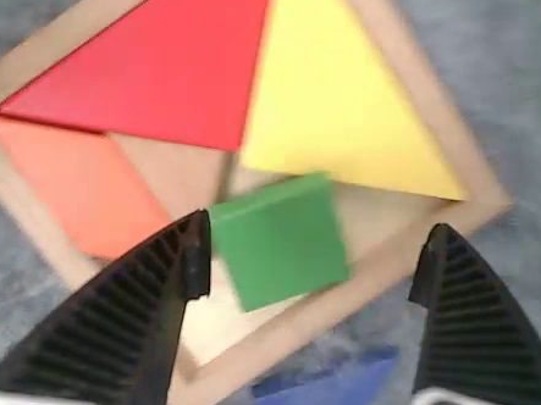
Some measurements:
Carrying the green square to the red triangle at x=167, y=73 means a horizontal move to the left in the frame.
In the frame, the yellow triangle at x=334, y=112 relative to the red triangle at x=167, y=73 is on the right.
In image terms, the vertical direction the yellow triangle at x=334, y=112 must move to reach the green square is down.
In image terms, the vertical direction the green square must move to reach the red triangle at x=167, y=73 is up.
